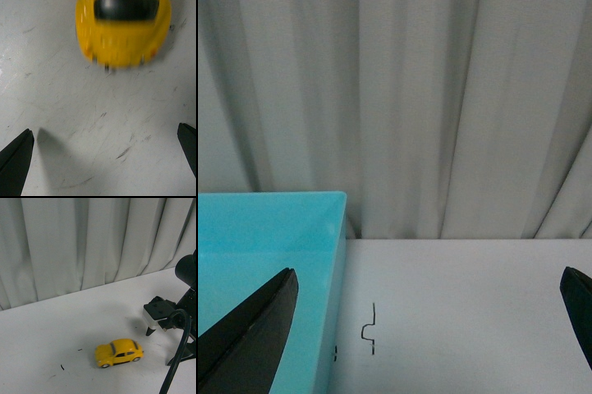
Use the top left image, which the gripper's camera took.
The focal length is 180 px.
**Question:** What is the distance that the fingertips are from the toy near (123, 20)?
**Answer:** 5.9 cm

